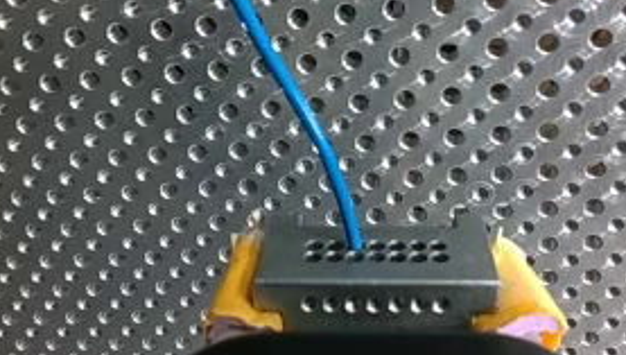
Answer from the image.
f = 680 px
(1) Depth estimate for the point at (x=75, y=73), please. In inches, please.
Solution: 12.4 in
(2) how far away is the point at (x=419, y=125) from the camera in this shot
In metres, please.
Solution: 0.296 m
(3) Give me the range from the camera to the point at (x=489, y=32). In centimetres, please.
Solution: 26.9 cm
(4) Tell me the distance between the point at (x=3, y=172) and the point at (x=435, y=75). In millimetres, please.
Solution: 219 mm
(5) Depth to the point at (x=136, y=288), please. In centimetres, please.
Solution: 37.8 cm
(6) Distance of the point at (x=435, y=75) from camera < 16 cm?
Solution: Nope
